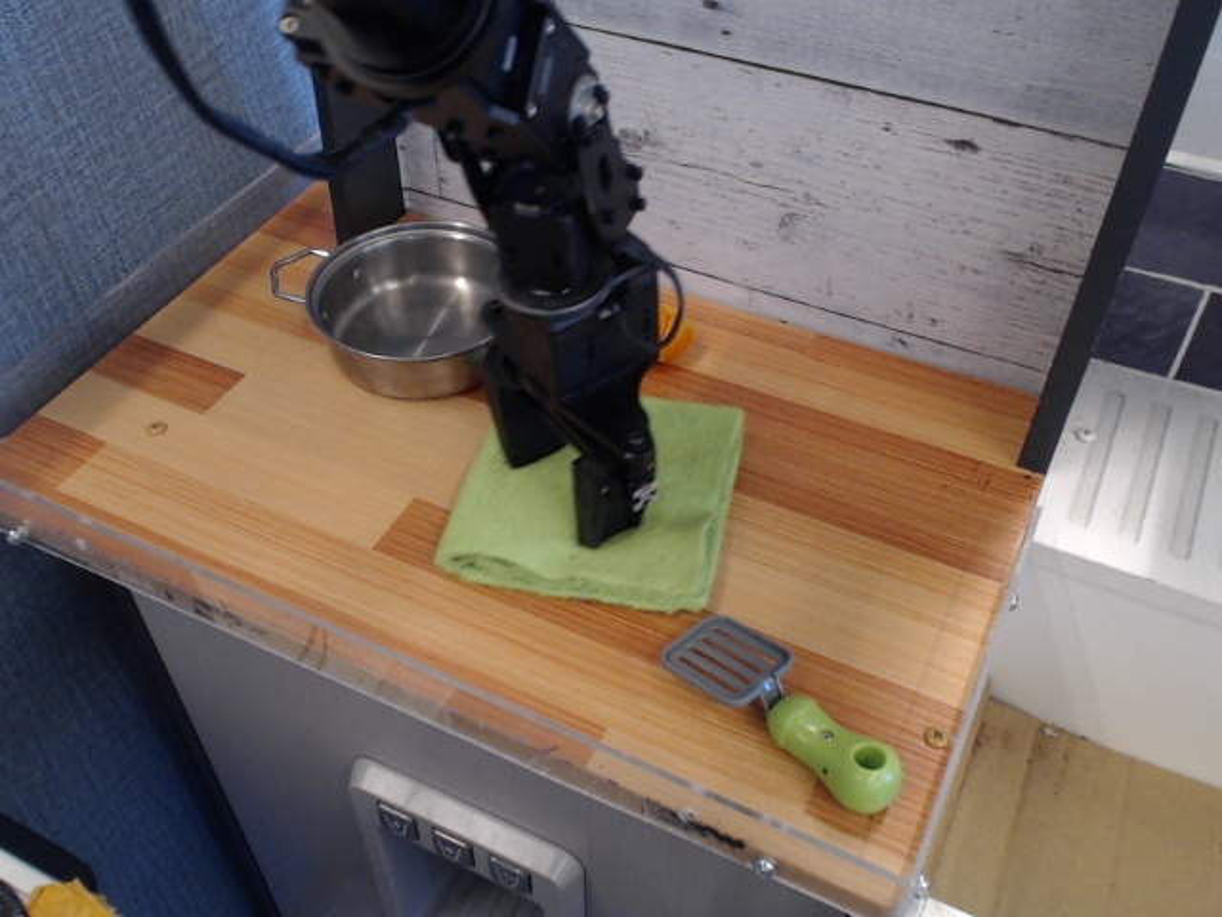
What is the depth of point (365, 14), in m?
0.259
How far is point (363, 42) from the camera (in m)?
0.269
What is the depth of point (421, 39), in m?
0.265
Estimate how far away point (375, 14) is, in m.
0.257
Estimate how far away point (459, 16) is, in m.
0.263
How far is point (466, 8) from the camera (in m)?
0.263
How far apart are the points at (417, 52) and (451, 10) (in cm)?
1.3
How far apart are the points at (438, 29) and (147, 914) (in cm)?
21.0
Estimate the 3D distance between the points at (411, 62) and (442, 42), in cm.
0.8
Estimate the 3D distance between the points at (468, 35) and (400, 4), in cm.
2.2
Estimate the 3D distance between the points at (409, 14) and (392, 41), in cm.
1.8
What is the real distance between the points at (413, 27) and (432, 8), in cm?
0.9
